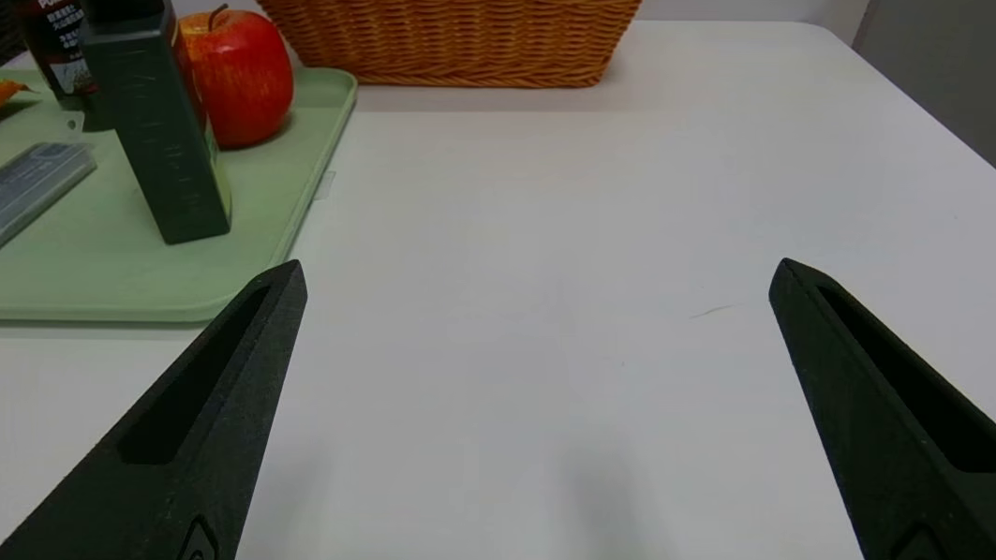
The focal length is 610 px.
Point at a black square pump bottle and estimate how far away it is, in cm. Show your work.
Location: (139, 64)
Edges: (109, 111), (194, 84)
Size in pixels = √((194 − 109)² + (111 − 84)²) = 89 px
Real size ≈ 3.7 cm
Distance from the camera = focal length × real size / size in pixels = 610 × 3.7 / 89 = 25.4 cm
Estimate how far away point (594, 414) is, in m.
0.230
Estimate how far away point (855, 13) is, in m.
0.568
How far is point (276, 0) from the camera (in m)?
0.398
